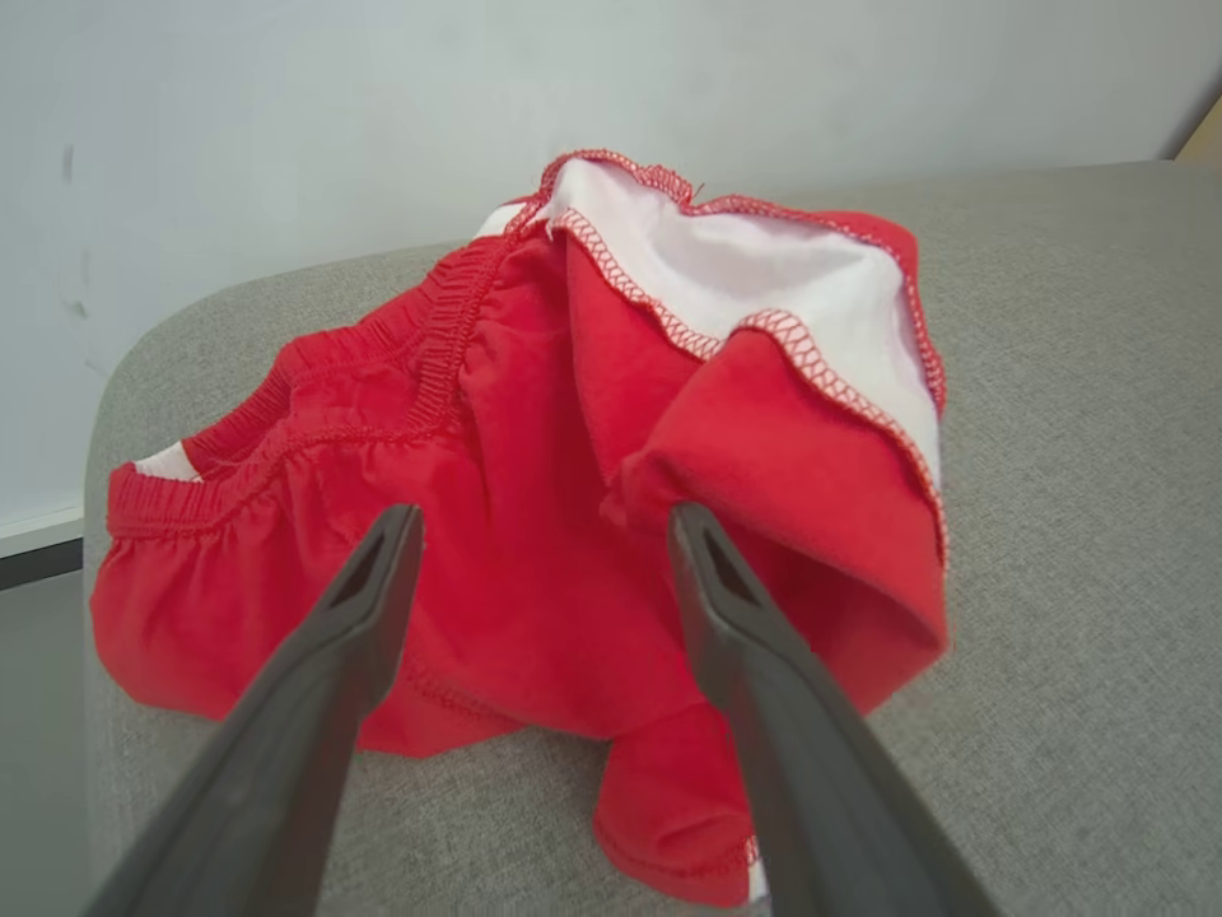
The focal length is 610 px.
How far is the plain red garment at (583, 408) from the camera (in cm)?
15.2
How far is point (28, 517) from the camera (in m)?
0.490
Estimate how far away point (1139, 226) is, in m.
0.328
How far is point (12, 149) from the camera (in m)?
0.312
